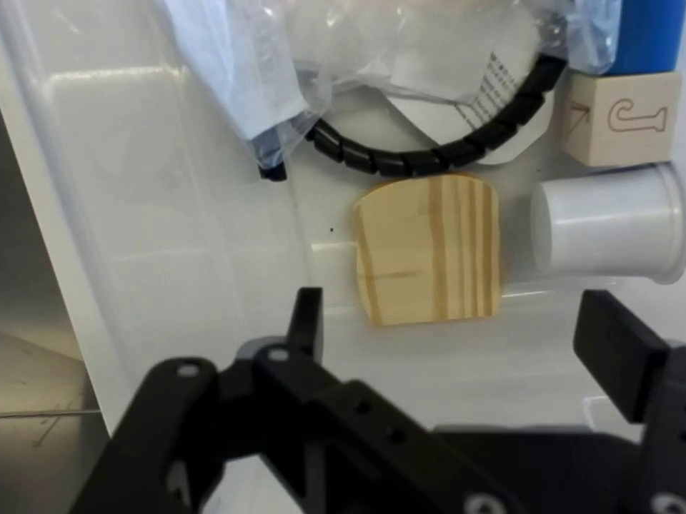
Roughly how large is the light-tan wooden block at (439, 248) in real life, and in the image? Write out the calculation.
Real size ~ 6.5 cm
Opposite edges: (357, 255), (500, 243)
Size in the image = sqrt((500 - 357)**2 + (255 - 243)**2) = 144 px
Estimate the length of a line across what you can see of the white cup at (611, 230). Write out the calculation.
Real size ~ 4.0 cm
Opposite edges: (603, 174), (618, 275)
Size in the image = sqrt((618 - 603)**2 + (275 - 174)**2) = 102 px
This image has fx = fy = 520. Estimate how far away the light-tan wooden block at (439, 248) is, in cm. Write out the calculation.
Distance = focal length * real size / size in the image = 520 * 6.5 / 144 = 23.5 cm
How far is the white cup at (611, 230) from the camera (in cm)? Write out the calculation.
Distance = focal length * real size / size in the image = 520 * 4.0 / 102 = 20.4 cm
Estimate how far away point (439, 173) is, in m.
0.227
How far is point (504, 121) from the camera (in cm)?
21.1
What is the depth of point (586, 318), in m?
0.155
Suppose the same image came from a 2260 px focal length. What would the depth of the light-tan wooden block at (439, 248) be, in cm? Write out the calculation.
Distance = focal length * real size / size in the image = 2260 * 6.5 / 144 = 102.0 cm
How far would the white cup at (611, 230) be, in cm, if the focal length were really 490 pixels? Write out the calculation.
Distance = focal length * real size / size in the image = 490 * 4.0 / 102 = 19.2 cm
